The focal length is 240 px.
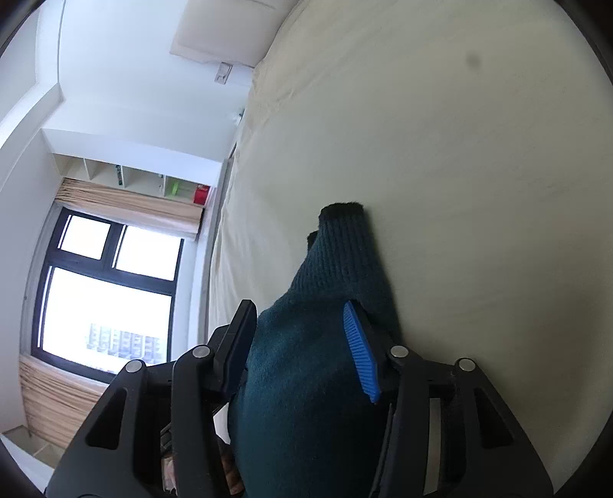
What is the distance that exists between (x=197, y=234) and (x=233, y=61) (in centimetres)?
151.1

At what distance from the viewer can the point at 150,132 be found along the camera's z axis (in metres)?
1.32

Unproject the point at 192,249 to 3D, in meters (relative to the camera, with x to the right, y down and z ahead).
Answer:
(-1.029, 0.035, 2.099)

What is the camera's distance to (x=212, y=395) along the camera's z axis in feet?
0.20

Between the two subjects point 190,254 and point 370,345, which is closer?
point 370,345

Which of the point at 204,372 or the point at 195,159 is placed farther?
the point at 195,159

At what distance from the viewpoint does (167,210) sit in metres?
1.89

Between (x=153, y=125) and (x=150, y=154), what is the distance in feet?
0.75

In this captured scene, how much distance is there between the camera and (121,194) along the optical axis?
66.06 inches

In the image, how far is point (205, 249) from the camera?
133.2cm

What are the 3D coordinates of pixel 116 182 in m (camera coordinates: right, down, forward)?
(-1.715, -0.590, 1.664)

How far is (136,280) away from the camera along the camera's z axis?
1.78 metres

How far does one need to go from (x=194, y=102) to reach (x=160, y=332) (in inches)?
76.71

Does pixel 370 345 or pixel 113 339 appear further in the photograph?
pixel 113 339

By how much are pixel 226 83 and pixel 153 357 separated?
229.5 centimetres

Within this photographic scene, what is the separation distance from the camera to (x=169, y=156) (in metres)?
1.45

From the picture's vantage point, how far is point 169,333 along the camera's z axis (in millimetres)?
1817

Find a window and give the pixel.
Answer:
[103,291]
